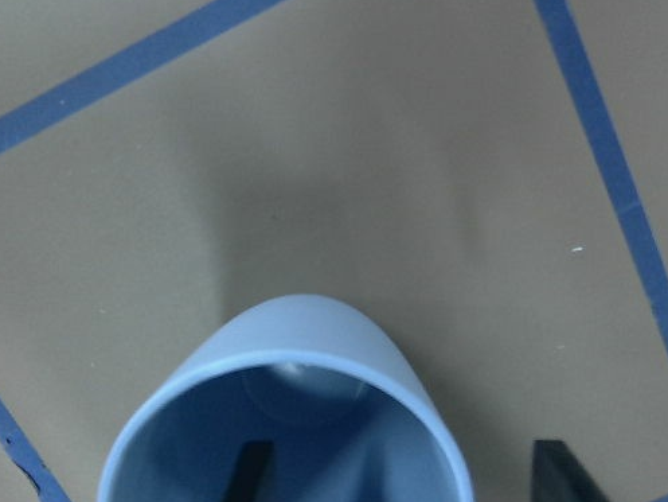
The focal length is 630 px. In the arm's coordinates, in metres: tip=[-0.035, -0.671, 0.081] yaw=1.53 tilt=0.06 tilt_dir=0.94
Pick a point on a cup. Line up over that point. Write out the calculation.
Cup: at (300, 374)
Spot straight below the gripper: (385, 366)
Offset right in the image: about -0.032 m
Offset up in the image: about -0.001 m
Image right, in the arm's axes = (cos(yaw), sin(yaw)) = (cos(1.53), sin(1.53)) = (0.041, 0.999)
Image up, in the arm's axes = (-sin(yaw), cos(yaw)) = (-0.999, 0.041)
Move = offset right * image right + offset up * image up = -0.032 * (0.041, 0.999) + (-0.001) * (-0.999, 0.041) = (0.000, -0.032) m
Goal = tip + move = (-0.035, -0.671) + (0.000, -0.032) = (-0.035, -0.703) m
Length of the move = sqrt(0.000^2 + (-0.032)^2) = 0.032 m
Lined up before moving (within 0.02 m)? 0.032 >= 0.02, so no
